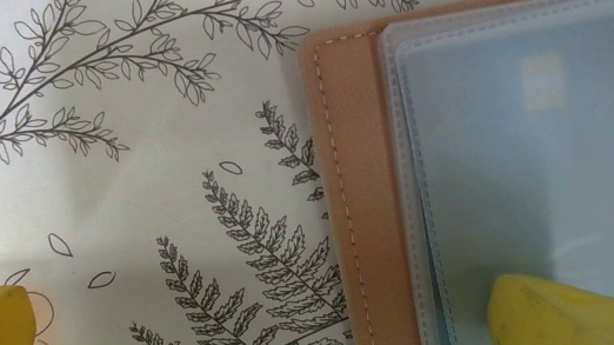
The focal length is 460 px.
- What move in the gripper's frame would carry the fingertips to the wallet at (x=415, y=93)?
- Right: 31 mm, up: 40 mm and forward: 17 mm.
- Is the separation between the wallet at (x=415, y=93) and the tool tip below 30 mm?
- No.
